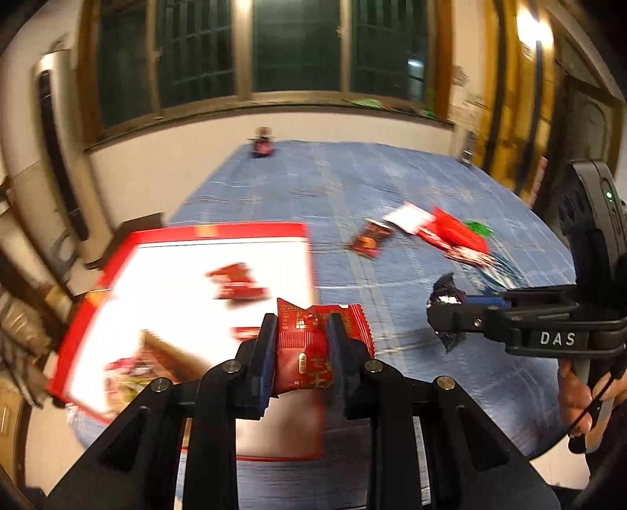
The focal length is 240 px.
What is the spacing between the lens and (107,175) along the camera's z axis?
4.450 feet

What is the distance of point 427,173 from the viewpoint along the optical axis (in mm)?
479

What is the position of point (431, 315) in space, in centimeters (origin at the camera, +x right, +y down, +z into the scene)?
(8.9, 4.0, 14.6)

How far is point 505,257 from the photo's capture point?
0.309 metres

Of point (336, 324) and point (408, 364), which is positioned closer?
point (336, 324)

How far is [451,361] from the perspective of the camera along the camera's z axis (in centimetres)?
18.8

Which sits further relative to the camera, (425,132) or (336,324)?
(425,132)

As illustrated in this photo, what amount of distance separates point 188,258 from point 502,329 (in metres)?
0.328

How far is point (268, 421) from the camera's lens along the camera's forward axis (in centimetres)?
14.8

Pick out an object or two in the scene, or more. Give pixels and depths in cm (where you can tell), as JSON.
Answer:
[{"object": "red snack packet", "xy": [309, 341], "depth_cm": 11.1}, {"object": "dark barred window", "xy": [298, 47]}, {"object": "white floor", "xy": [188, 283], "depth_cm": 26.0}]

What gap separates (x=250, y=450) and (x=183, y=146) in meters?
1.648

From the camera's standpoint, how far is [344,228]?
36.4 centimetres

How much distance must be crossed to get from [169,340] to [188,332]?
22mm

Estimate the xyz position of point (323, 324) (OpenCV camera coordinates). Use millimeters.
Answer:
(11, 34, 118)

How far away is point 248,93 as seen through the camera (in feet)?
4.090

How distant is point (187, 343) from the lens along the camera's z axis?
19.8 centimetres

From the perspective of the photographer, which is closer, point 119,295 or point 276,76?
point 119,295

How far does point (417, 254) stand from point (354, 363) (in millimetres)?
280
